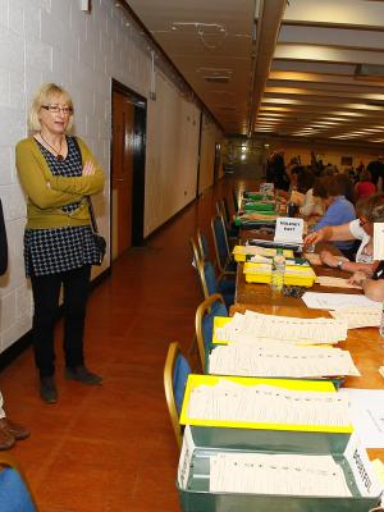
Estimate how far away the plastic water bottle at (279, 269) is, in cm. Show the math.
Opposite edges: (279, 251), (277, 293)
Real size ≈ 21.0 cm
Apparent size = √((279 - 277)² + (293 - 251)²) = 42 px
Focal length ≈ 490 px
Distance = focal length × real size / apparent size = 490 × 21.0 / 42 = 245.0 cm
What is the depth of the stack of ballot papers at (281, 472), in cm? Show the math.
Opposite edges: (208, 472), (345, 476)
Real size ≈ 30.7 cm
Apparent size = √((345 - 208)² + (476 - 472)²) = 137 px
Distance = focal length × real size / apparent size = 490 × 30.7 / 137 = 109.8 cm
